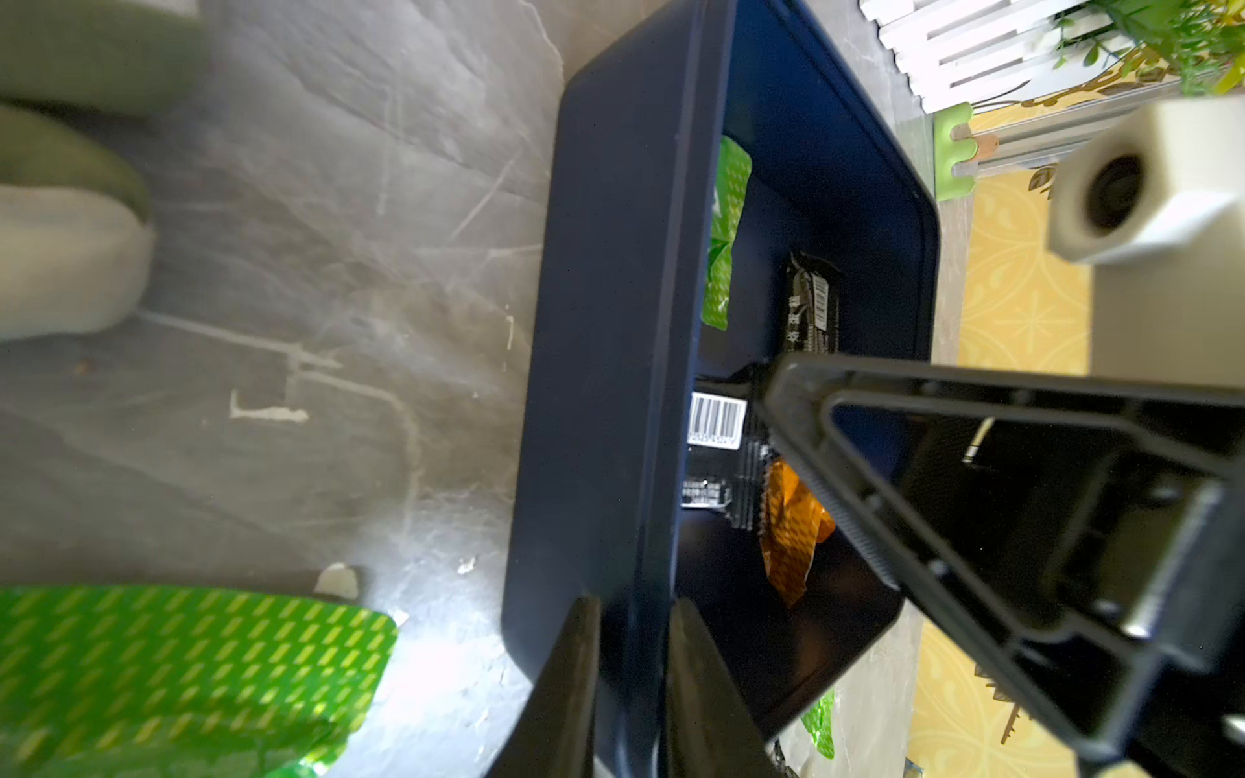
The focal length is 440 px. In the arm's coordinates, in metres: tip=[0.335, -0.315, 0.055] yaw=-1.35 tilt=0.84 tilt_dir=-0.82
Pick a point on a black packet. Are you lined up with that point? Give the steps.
Black packet: pixel (814, 277)
Spot straight below the gripper: (626, 623)
Error right in the image ≈ 0.163 m
Error up in the image ≈ 0.087 m
Image right, in the arm's axes = (cos(yaw), sin(yaw)) = (cos(-1.35), sin(-1.35)) = (0.219, -0.976)
Image up, in the arm's axes = (-sin(yaw), cos(yaw)) = (0.976, 0.219)
Move = error right · image right + error up · image up = 0.163 · (0.219, -0.976) + 0.087 · (0.976, 0.219) = (0.121, -0.140) m
New position = tip + move = (0.335, -0.315) + (0.121, -0.140) = (0.456, -0.455) m
Distance to move = √(0.121² + (-0.140)²) = 0.185 m
Lined up (within 0.02 m)? 0.185 ≥ 0.02, so no
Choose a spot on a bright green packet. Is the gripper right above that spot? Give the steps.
Bright green packet: pixel (733, 157)
Spot straight below the gripper: (626, 623)
Error right in the image ≈ 0.096 m
Error up in the image ≈ 0.127 m
Image right, in the arm's axes = (cos(yaw), sin(yaw)) = (cos(-1.35), sin(-1.35)) = (0.219, -0.976)
Image up, in the arm's axes = (-sin(yaw), cos(yaw)) = (0.976, 0.219)
Move = error right · image right + error up · image up = 0.096 · (0.219, -0.976) + 0.127 · (0.976, 0.219) = (0.145, -0.066) m
New position = tip + move = (0.335, -0.315) + (0.145, -0.066) = (0.480, -0.381) m
Distance to move = √(0.145² + (-0.066)²) = 0.159 m
Lined up (within 0.02 m)? 0.159 ≥ 0.02, so no
